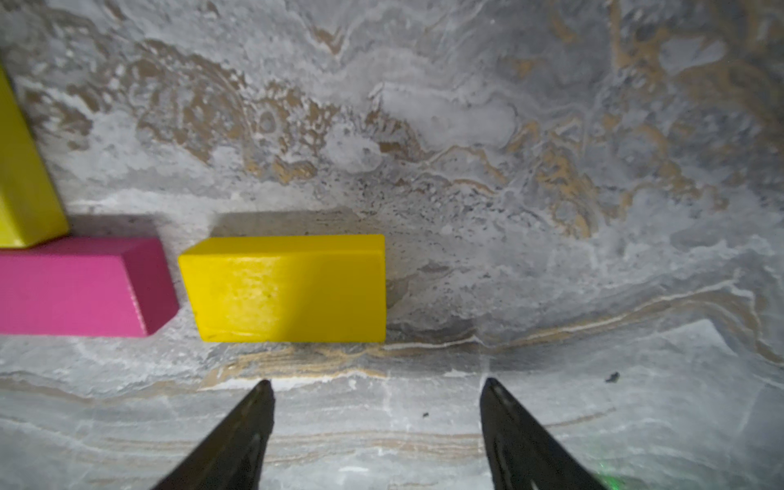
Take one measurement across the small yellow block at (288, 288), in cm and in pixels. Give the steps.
Physical size ≈ 6.1 cm
Opposite edges: (186, 288), (385, 288)
Size in the image = 385 - 186 = 199 px
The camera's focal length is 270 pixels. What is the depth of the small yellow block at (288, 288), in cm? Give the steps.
Distance = focal length * physical size / size in the image = 270 * 6.1 / 199 = 8.3 cm
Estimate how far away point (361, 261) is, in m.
0.078
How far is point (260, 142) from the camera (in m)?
0.085
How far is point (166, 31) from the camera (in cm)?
7.6
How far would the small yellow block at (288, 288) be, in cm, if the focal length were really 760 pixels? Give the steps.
Distance = focal length * physical size / size in the image = 760 * 6.1 / 199 = 23.3 cm
